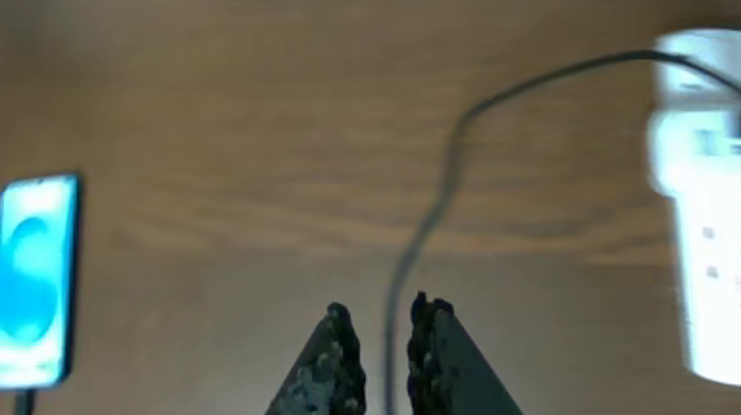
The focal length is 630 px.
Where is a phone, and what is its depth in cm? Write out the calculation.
Location: (37, 204)
Endpoints: (24, 389), (37, 180)
Apparent size = sqrt((37 - 24)^2 + (389 - 180)^2) = 209 px
True size ≈ 16.0 cm
Distance from the camera = focal length * true size / apparent size = 630 * 16.0 / 209 = 48.2 cm
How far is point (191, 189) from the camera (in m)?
0.478
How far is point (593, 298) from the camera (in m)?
0.385
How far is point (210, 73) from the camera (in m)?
0.500
